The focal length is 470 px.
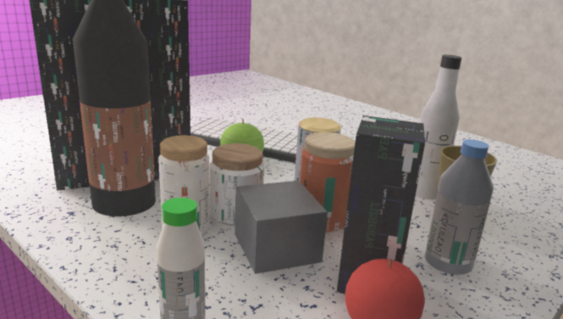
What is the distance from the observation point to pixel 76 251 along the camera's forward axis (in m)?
0.589

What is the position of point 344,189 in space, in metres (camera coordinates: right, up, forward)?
(0.085, -0.041, 0.636)

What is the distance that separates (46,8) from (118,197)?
0.262m

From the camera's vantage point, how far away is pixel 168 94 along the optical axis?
74.7 cm

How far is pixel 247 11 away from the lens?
1.583m

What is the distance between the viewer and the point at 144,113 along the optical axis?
64.5cm

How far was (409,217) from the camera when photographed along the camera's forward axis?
48.0cm

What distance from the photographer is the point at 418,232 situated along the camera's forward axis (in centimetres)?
67.2

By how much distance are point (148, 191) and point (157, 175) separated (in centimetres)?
10.3

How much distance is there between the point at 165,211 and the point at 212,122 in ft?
2.091

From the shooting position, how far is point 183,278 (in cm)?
42.9

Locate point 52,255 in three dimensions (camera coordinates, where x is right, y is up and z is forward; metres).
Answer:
(-0.271, -0.115, 0.579)

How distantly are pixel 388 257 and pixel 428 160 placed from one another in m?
0.299

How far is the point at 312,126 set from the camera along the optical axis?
0.705 meters

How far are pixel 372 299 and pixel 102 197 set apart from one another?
40.8 cm

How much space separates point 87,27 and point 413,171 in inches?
16.60

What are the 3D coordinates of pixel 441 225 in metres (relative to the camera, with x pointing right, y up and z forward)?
(0.197, -0.081, 0.570)

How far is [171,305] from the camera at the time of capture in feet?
1.443
